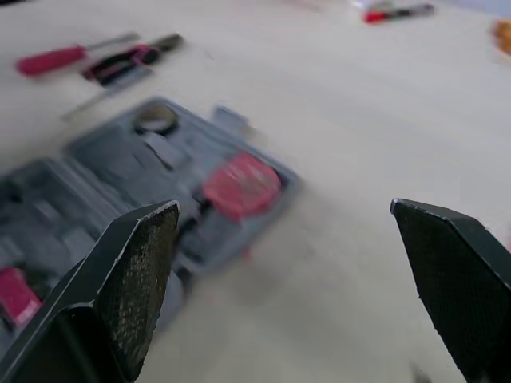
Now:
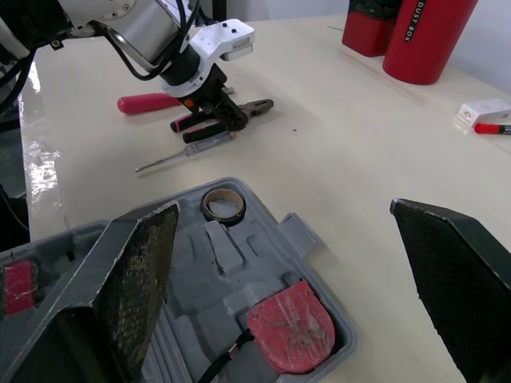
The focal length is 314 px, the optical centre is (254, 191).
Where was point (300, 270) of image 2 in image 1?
[240, 148]
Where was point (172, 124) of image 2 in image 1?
[84, 72]
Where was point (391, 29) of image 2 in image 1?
out of view
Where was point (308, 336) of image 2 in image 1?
[257, 185]
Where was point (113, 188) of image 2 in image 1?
[41, 138]
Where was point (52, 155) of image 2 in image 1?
out of view
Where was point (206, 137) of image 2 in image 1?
[121, 74]
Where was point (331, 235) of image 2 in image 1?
[261, 122]
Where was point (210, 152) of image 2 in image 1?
[130, 88]
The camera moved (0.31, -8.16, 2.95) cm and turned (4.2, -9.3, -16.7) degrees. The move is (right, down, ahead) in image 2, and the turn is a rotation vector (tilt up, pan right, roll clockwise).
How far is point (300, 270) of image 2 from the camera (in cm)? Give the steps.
In image 1: (240, 148)
Lens distortion: small
With the camera's turn undone = (240, 148) rotated by (-4.2, 9.3, 16.7) degrees = (300, 176)
Shift in y = 176 - 270 = -94 px
Pixels from centre = 176 - 191 = -15 px
Depth = (focal length * move down - pixels from centre * move ahead) / shift = (314 * (-8.16) - (-15) * 2.95) / (-94) = (-2562.24 - (-44.25)) / (-94) = -2517.99 / (-94) = 26.8 cm
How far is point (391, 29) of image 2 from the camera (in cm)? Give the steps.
In image 1: out of view, so can't triangulate
Depth by eye ~ 59.5 cm
